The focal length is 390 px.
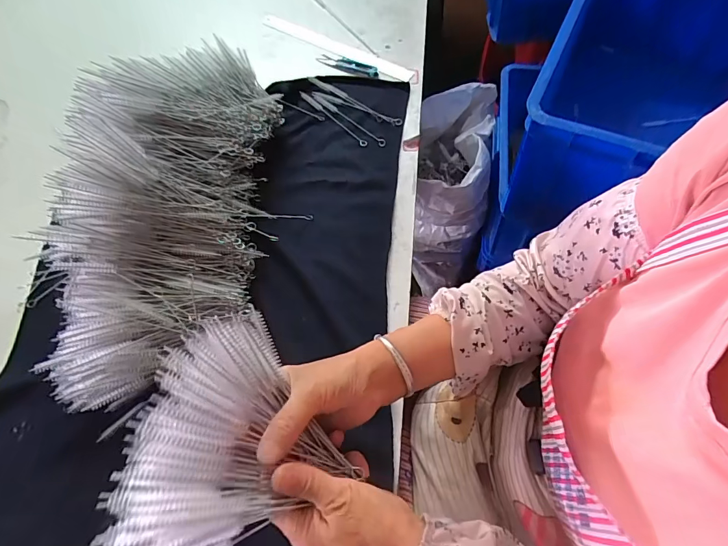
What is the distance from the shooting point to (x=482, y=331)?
34.1cm

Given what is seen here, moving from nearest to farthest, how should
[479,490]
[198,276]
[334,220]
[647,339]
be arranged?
[647,339], [479,490], [198,276], [334,220]

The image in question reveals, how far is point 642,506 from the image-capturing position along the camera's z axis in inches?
7.46

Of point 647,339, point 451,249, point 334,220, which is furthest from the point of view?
point 451,249

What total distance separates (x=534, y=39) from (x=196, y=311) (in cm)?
112.0

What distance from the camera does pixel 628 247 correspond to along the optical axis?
0.269 metres

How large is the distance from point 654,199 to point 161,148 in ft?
1.665

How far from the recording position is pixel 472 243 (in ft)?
3.463

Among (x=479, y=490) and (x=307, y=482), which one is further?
(x=479, y=490)

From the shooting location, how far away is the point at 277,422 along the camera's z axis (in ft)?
0.928

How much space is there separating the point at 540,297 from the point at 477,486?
0.703ft

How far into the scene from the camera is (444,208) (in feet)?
2.835

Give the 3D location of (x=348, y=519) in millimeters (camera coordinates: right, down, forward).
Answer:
(-9, 171, 270)

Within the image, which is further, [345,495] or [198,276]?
[198,276]

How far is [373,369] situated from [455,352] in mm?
77

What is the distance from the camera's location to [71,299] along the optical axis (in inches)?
16.51

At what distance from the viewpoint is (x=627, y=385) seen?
0.721 ft

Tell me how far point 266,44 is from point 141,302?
0.608m

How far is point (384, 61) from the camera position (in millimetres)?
714

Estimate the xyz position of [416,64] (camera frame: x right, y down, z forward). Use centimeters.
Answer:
(9.8, -37.7, 71.4)

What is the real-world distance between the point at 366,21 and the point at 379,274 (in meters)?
0.576

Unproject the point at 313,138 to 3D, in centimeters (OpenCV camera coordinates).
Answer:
(-7.5, -20.9, 62.5)

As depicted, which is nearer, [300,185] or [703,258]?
[703,258]
